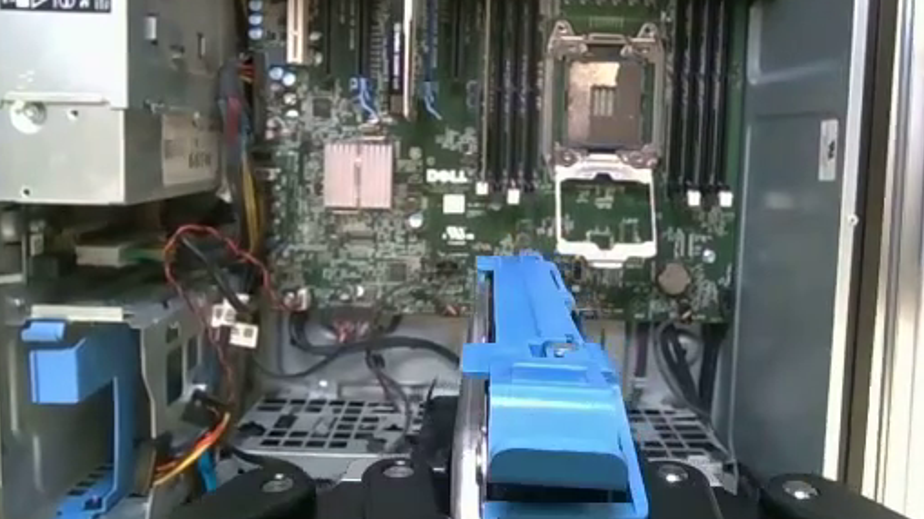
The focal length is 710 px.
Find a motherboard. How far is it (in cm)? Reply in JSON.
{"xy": [501, 69], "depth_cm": 45.7}
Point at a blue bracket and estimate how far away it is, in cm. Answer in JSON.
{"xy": [73, 365], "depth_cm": 33.9}
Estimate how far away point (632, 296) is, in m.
0.47
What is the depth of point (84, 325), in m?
0.35
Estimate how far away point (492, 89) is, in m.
0.46
